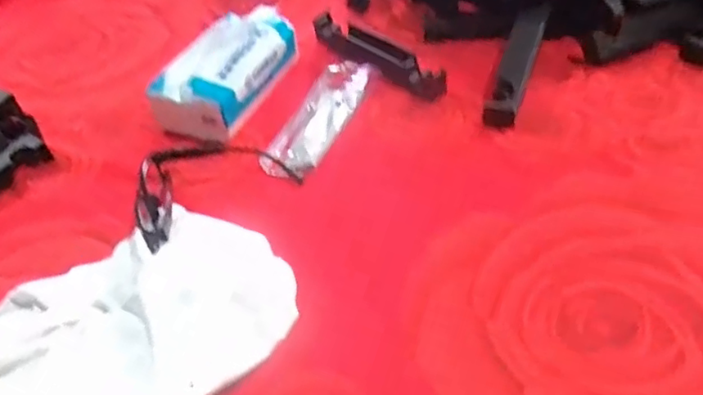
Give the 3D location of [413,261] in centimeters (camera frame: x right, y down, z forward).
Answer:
(4.7, 4.9, 45.0)

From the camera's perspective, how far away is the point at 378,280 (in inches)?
17.36

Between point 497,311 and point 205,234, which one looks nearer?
point 497,311

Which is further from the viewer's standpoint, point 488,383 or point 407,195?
point 407,195

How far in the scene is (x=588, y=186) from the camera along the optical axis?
48.4 cm

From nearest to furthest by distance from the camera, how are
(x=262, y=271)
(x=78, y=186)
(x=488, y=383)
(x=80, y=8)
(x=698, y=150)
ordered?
(x=488, y=383) < (x=262, y=271) < (x=698, y=150) < (x=78, y=186) < (x=80, y=8)

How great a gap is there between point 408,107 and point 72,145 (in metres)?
0.339

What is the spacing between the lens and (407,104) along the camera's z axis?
23.16 inches

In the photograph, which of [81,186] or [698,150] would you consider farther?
[81,186]

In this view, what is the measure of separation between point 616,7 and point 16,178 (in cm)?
62.5

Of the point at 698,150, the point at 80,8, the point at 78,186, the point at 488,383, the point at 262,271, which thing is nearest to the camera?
the point at 488,383

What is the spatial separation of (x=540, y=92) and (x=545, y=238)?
7.80 inches

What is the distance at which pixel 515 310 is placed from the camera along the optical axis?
16.05 inches

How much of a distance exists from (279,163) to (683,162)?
348mm

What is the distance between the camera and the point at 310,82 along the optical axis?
2.099 ft

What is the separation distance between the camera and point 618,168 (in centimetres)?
49.6

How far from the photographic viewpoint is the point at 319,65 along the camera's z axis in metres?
0.659

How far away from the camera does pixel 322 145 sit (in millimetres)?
544

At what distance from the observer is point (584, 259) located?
16.85 inches

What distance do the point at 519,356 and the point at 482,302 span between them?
4.7cm

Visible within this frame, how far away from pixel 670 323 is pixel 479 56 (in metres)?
0.348

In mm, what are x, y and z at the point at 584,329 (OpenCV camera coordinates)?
(155, 88, 391)

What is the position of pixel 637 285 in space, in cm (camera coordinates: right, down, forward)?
(19.8, 6.1, 40.8)
